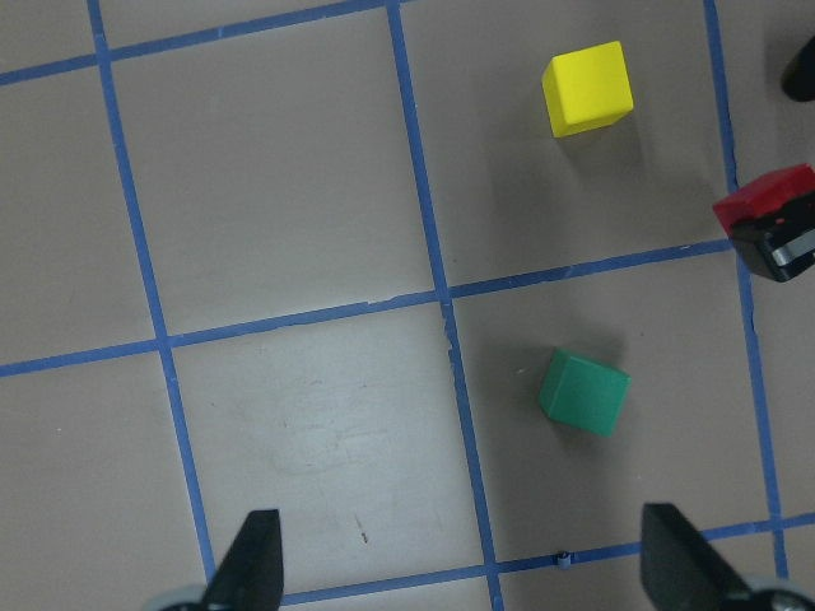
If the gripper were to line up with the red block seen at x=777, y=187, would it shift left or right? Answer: Right
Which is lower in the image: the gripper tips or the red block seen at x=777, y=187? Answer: The gripper tips
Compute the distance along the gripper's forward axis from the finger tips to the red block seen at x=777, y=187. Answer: About 24.2 centimetres
